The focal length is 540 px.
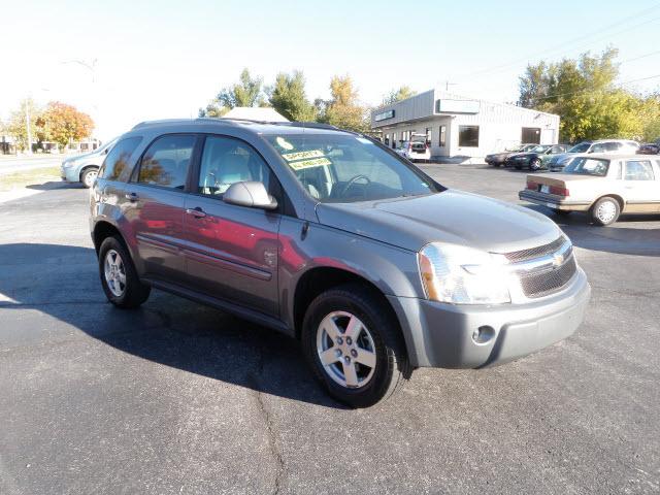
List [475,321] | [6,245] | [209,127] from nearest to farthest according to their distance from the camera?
[475,321], [209,127], [6,245]

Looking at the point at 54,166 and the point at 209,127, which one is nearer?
the point at 209,127

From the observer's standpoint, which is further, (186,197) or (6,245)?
(6,245)

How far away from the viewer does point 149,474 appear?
8.93 ft

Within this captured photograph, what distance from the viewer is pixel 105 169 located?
5.49m

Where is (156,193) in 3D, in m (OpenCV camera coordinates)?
(-1.50, -0.47, 4.62)

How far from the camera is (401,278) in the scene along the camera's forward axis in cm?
300

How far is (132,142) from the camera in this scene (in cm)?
522

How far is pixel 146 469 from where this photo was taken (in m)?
2.76

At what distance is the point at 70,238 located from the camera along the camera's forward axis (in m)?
9.24

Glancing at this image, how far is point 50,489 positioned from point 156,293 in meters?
3.48

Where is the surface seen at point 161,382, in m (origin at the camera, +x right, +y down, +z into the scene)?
(-1.18, 0.95, 3.76)

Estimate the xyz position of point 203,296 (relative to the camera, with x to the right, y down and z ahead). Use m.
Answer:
(-1.01, 0.39, 4.29)

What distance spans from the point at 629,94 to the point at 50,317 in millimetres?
65174

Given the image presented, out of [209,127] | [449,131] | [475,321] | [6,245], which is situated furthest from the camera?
[449,131]

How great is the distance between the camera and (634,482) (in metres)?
2.66

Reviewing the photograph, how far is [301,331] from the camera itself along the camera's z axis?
144 inches

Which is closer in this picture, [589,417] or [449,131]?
[589,417]

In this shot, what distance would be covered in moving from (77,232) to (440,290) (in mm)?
8719

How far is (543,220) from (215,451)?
8.75ft

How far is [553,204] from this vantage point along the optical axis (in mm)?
11234

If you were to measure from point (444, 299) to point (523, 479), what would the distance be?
0.97 m

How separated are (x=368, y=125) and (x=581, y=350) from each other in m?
76.5
